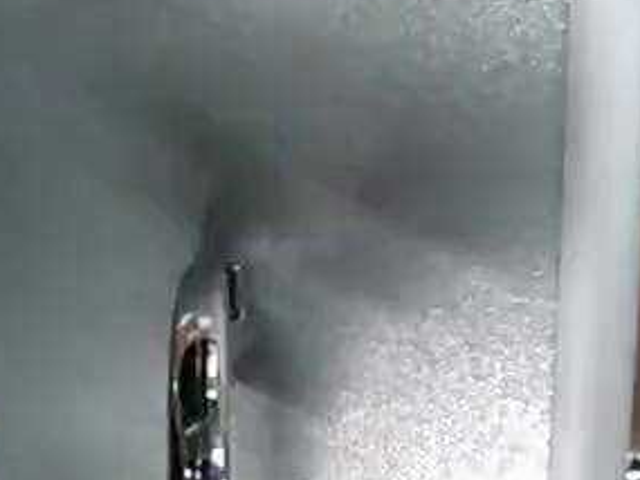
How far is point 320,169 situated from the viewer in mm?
132

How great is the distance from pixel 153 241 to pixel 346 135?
38 millimetres

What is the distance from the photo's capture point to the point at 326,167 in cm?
13.1

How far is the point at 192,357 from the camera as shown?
12.7cm

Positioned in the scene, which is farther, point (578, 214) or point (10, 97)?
point (10, 97)

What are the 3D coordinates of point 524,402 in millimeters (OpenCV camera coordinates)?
(30, 24, 130)

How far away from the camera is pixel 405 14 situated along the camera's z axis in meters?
0.121

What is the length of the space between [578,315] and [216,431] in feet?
0.179

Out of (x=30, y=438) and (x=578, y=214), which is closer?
(x=578, y=214)

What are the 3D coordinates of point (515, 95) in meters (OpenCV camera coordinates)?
(0.026, -0.019, 0.119)

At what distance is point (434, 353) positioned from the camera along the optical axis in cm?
13.3

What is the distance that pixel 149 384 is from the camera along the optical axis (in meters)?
0.153

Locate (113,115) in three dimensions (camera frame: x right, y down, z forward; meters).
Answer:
(-0.033, -0.020, 0.139)

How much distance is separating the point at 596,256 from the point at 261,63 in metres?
0.055

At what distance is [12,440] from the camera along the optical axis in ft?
0.535

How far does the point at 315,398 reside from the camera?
142 millimetres

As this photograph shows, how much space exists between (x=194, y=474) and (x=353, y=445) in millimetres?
29

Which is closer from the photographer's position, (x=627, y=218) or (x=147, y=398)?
(x=627, y=218)

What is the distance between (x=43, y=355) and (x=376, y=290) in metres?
0.065

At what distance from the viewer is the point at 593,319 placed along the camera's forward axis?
125 millimetres

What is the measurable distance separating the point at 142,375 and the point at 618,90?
0.295 ft
